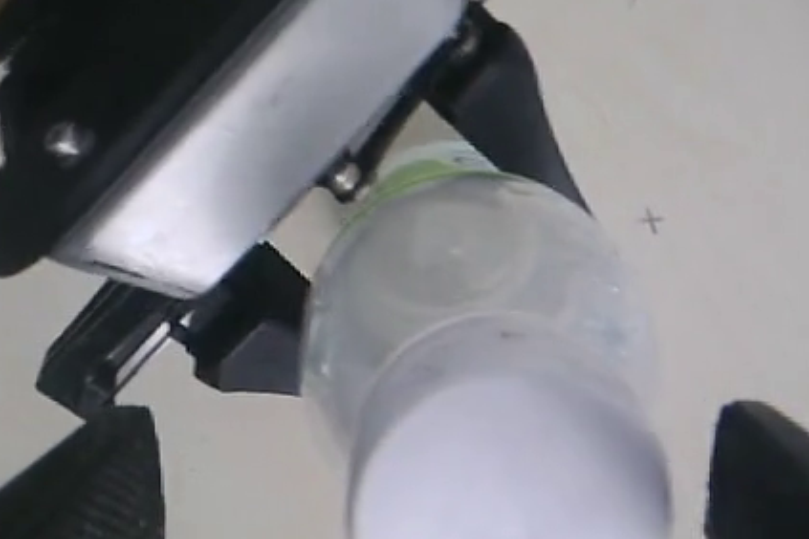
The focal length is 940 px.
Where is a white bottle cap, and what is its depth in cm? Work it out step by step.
Pixel: (513, 511)
Endpoints: (350, 495), (668, 495)
Apparent size = 668 - 350 = 318 px
Actual size ≈ 4.0 cm
Depth = focal length · actual size / apparent size = 940 · 4.0 / 318 = 11.8 cm
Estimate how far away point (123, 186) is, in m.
0.132
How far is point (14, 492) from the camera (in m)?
0.094
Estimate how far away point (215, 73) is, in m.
0.131
